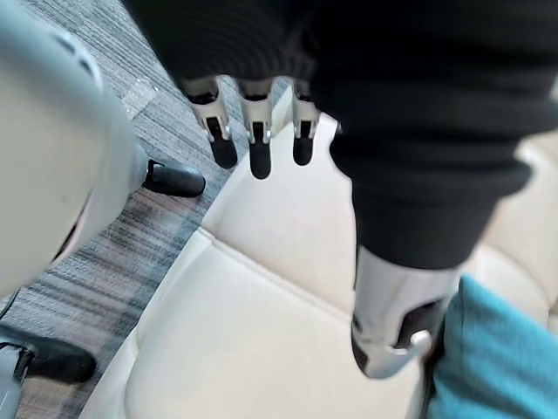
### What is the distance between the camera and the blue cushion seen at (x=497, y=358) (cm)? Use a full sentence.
The blue cushion seen at (x=497, y=358) has a depth from the camera of 28.1 centimetres.

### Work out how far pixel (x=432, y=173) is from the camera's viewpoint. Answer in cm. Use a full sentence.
The camera sees pixel (x=432, y=173) at a depth of 4.9 centimetres.

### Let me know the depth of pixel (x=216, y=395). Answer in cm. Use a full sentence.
Pixel (x=216, y=395) lies at roughly 23.1 centimetres from the camera.

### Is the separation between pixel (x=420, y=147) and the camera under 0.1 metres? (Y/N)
Y

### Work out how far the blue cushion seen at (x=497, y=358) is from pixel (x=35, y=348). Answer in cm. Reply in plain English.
Straight-line distance, the blue cushion seen at (x=497, y=358) to pixel (x=35, y=348): 69.4 centimetres.

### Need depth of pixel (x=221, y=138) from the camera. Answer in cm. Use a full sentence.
Looking through the camera, pixel (x=221, y=138) is about 16.0 centimetres away.

